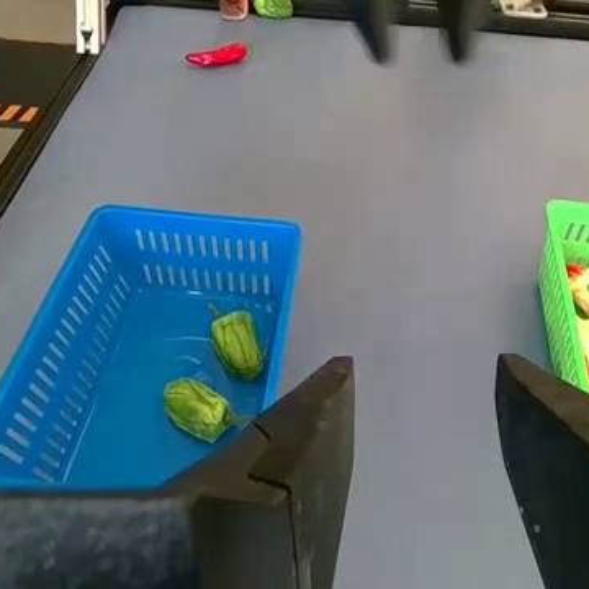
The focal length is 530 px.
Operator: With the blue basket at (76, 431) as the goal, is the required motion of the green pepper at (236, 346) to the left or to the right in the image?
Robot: Left.
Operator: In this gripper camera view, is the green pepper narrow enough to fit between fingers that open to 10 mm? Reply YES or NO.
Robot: NO.
